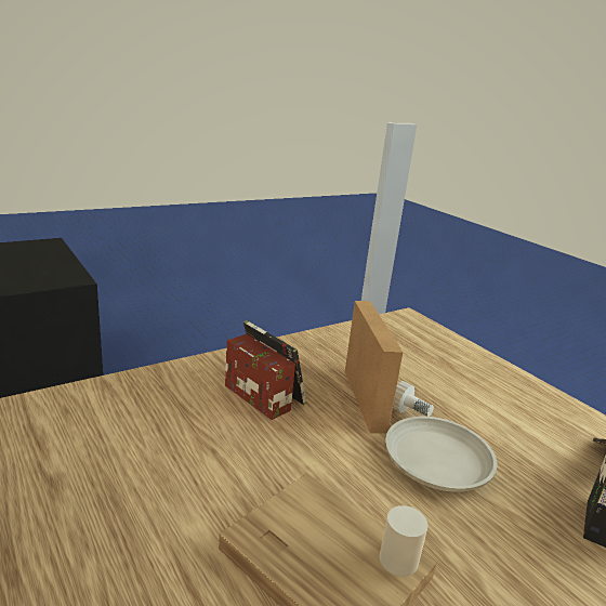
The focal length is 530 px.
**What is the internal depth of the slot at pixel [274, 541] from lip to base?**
Approximately 4 millimeters

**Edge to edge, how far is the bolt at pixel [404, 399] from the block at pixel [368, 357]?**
Approximately 14 millimeters

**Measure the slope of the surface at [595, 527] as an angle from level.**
Approximately 90 deg

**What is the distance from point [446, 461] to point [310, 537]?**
Approximately 259 millimeters

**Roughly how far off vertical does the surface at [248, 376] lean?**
Approximately 0 deg

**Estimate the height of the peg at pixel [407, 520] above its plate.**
Approximately 56 millimeters

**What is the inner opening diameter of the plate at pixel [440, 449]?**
Approximately 145 millimeters

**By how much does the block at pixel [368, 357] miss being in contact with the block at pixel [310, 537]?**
Approximately 156 millimeters

